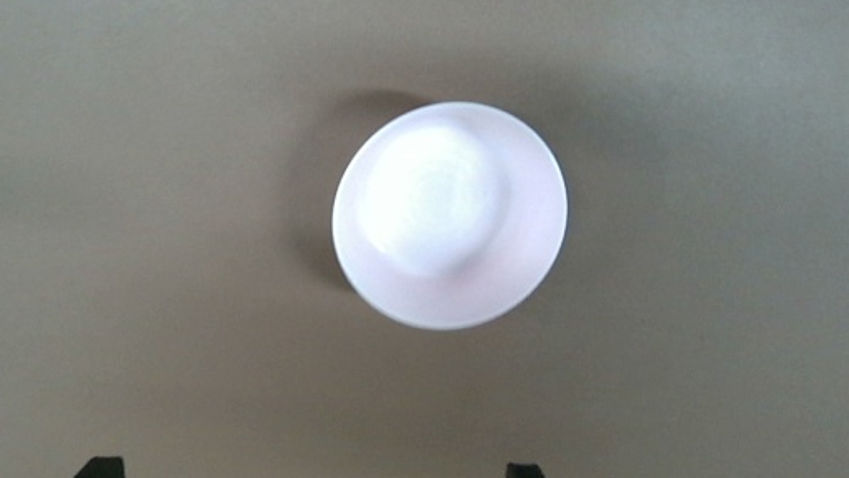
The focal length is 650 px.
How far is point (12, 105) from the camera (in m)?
0.338
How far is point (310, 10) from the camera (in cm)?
33.0
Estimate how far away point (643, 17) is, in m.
0.339
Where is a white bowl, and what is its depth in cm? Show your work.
Position in the image: (448, 207)
Edge pixels: (366, 299), (533, 132)
Size in pixels = √((533 - 366)² + (299 - 132)²) = 236 px
Actual size ≈ 12.1 cm
Depth = focal length × actual size / size in pixels = 650 × 12.1 / 236 = 33.3 cm
